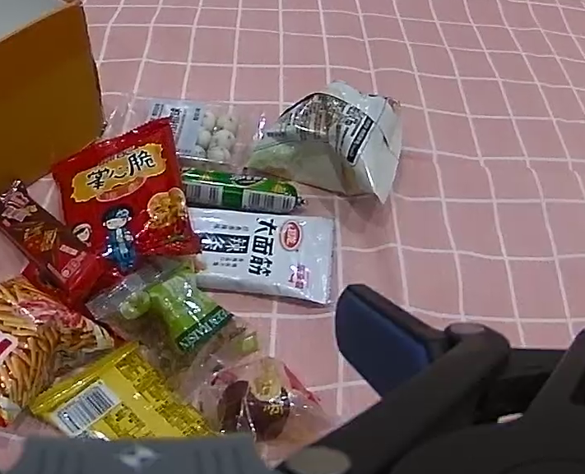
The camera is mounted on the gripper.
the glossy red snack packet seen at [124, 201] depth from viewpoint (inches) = 14.0
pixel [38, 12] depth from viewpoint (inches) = 15.2
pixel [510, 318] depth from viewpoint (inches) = 14.3
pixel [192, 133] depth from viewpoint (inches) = 16.5
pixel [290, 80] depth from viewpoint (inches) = 19.1
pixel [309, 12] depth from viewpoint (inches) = 21.6
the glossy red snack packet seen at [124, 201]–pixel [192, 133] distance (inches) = 3.5
